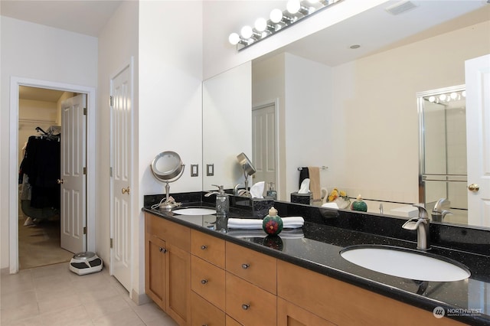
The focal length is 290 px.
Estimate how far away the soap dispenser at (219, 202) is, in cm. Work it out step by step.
Edges: (212, 185), (228, 212)
True span ≈ 22.2 cm
Apparent span = √((228 − 212)² + (212 − 185)²) = 31 px
Depth = focal length × true span / apparent span = 290 × 22.2 / 31 = 207.7 cm
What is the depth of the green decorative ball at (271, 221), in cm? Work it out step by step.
Edges: (272, 206), (272, 236)
True span ≈ 14.2 cm
Apparent span = 236 − 206 = 30 px
Depth = focal length × true span / apparent span = 290 × 14.2 / 30 = 137.3 cm
